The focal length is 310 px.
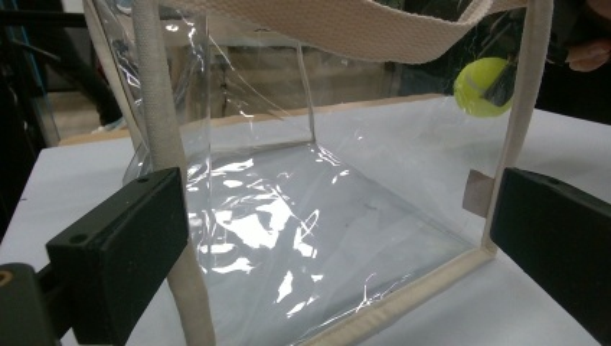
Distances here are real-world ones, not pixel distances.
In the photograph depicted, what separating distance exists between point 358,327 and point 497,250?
13.2cm

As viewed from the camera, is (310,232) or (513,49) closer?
(513,49)

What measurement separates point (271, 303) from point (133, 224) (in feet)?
0.46

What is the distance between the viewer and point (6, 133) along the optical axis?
0.91 meters

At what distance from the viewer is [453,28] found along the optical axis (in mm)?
117

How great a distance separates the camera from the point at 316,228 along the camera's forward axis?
0.25 meters

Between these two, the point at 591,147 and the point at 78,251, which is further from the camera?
the point at 591,147

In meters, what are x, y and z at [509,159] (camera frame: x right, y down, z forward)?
(0.125, -0.009, 0.191)

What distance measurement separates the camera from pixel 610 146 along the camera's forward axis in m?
0.43

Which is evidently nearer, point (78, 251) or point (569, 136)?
point (78, 251)

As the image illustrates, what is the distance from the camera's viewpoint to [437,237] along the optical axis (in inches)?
9.67

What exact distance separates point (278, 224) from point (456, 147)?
0.502ft

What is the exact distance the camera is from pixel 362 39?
0.366ft

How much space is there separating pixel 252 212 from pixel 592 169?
39.8 cm

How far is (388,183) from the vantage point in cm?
32.1

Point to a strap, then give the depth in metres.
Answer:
[346, 28], 0.109 metres

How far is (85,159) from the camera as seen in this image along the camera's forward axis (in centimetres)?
34.1

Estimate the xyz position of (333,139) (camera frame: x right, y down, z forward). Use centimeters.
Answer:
(3.8, -4.6, 42.3)
